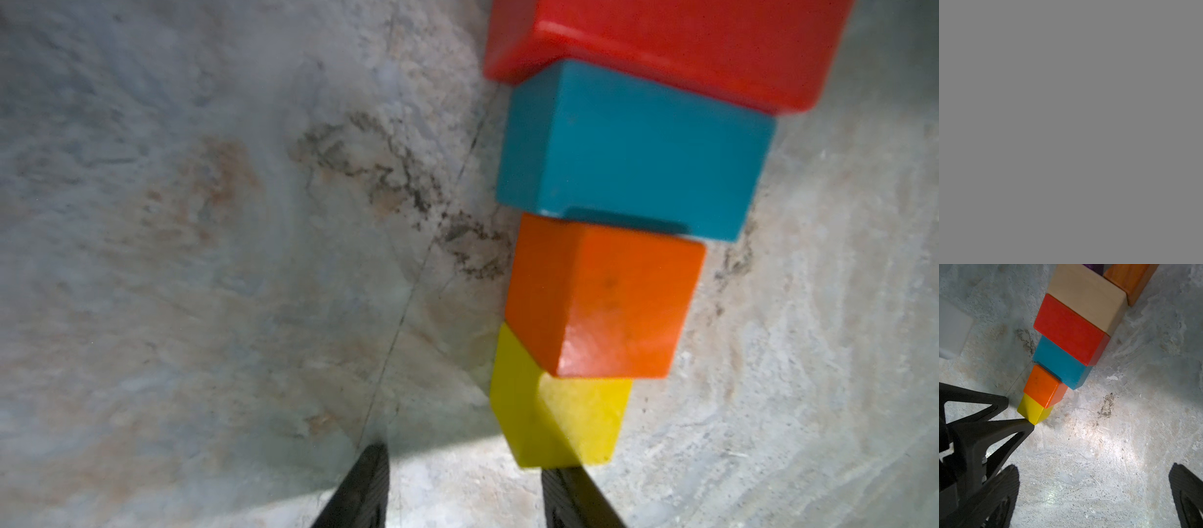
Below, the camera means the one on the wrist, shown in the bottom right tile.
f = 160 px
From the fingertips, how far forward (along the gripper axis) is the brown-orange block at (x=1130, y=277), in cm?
Around 7.9cm
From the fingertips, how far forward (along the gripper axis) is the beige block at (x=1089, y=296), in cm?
Around 7.7cm
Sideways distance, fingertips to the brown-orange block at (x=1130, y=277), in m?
Right: 0.027m
